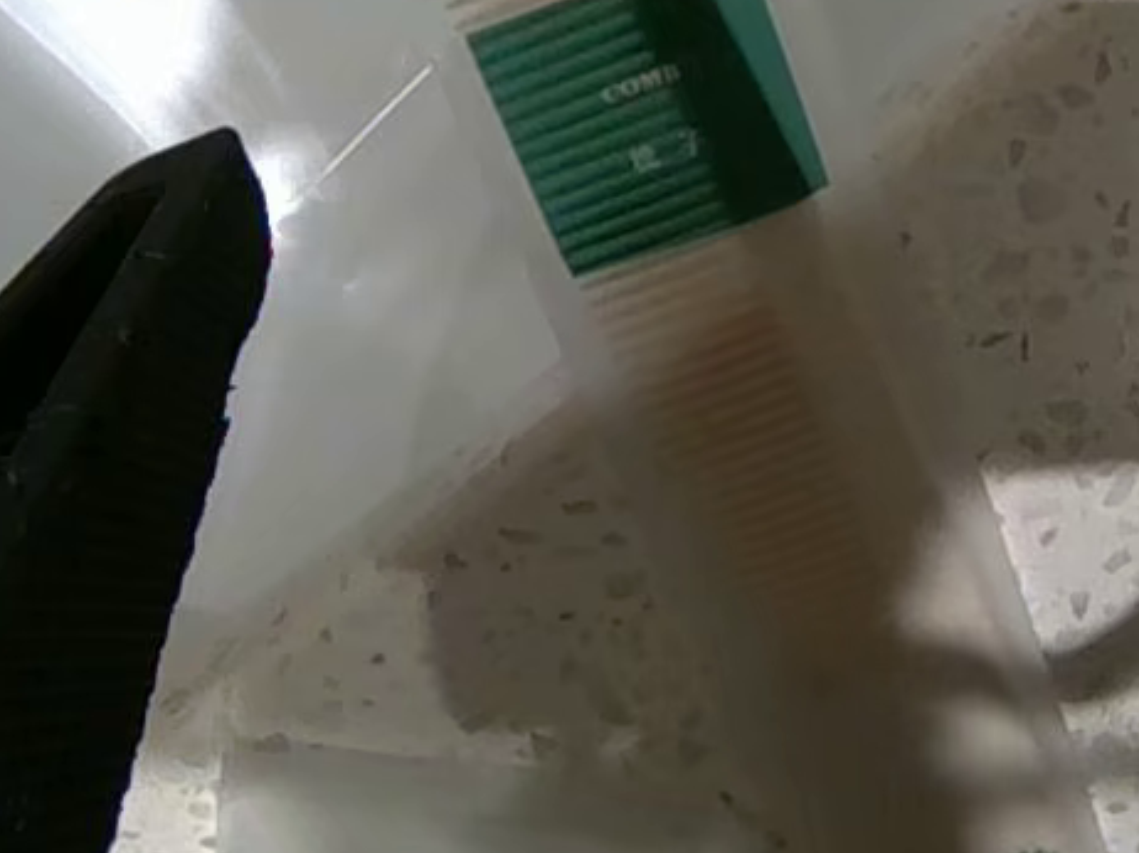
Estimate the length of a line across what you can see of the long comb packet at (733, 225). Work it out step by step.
Physical span ≈ 3.6 cm
Endpoints: (542, 290), (865, 182)
Apparent span = sqrt((865 - 542)^2 + (290 - 182)^2) = 341 px
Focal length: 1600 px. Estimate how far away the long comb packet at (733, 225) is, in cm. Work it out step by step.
Depth = focal length * physical span / apparent span = 1600 * 3.6 / 341 = 16.9 cm
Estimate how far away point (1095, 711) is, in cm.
20.1
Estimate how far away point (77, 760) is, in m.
0.091
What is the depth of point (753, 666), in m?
0.190
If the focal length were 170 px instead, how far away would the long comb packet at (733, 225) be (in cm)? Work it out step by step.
Depth = focal length * physical span / apparent span = 170 * 3.6 / 341 = 1.8 cm
